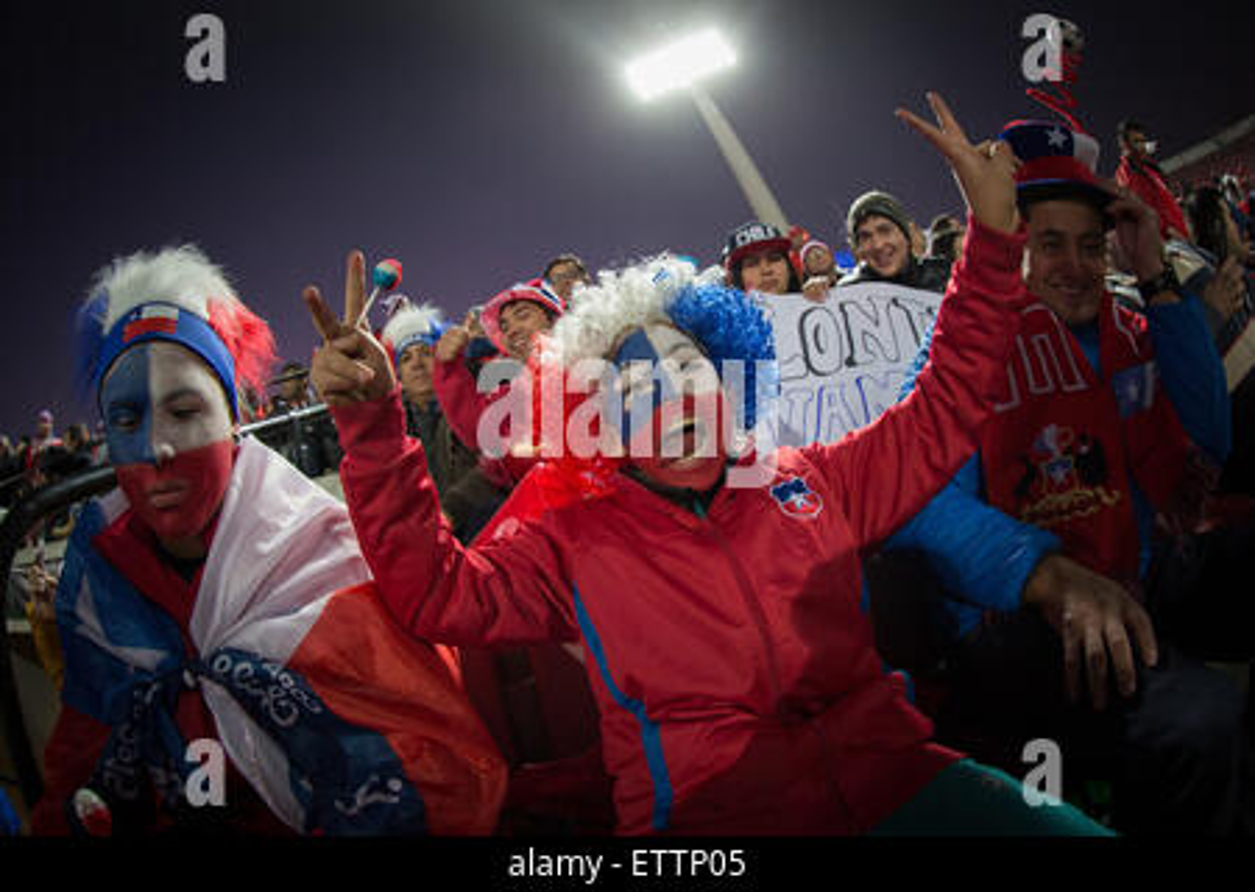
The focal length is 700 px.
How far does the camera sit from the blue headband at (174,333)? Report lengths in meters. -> Approx. 0.88m.
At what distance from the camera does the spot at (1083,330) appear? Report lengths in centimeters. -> Approx. 112cm.
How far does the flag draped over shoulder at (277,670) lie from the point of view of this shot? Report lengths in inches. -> Approx. 32in.
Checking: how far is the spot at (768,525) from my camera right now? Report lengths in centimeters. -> Approx. 87cm.
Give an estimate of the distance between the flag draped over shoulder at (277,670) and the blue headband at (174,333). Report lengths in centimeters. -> Approx. 44cm.
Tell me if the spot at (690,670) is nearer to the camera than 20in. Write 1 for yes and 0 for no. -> 0
